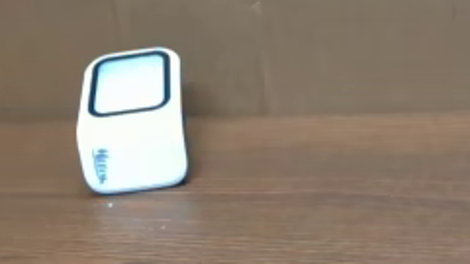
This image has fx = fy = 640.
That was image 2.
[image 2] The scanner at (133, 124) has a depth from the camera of 523 millimeters.
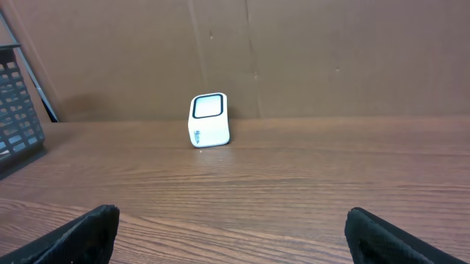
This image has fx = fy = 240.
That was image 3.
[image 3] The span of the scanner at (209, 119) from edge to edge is 89 millimeters.
